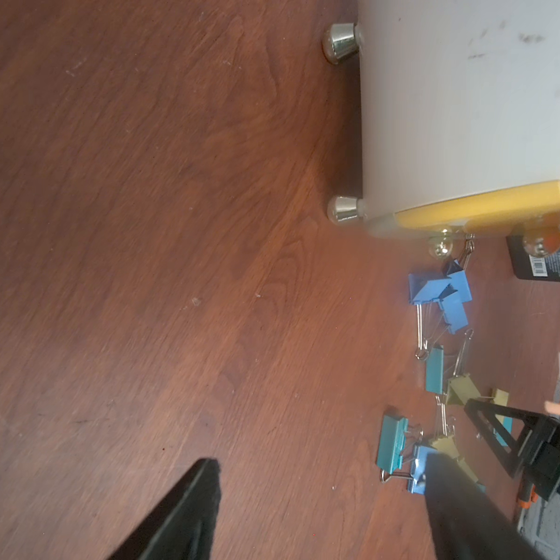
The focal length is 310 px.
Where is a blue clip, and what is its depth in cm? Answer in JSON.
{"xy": [392, 442], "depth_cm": 32.1}
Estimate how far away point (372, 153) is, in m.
0.203
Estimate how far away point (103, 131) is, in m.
0.169
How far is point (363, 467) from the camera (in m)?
0.317
